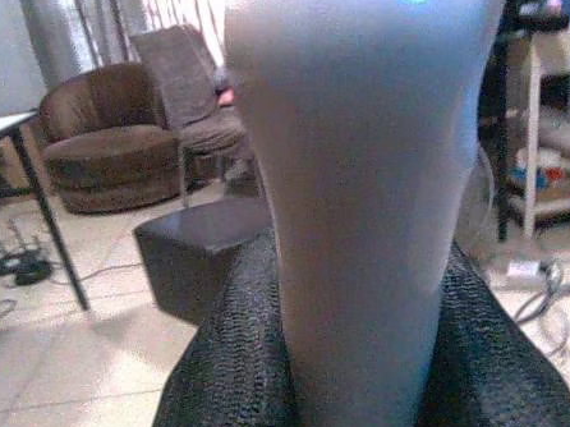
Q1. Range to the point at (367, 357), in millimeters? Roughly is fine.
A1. 58

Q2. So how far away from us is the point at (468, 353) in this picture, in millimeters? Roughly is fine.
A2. 63

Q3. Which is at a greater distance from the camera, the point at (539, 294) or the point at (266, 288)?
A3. point at (539, 294)

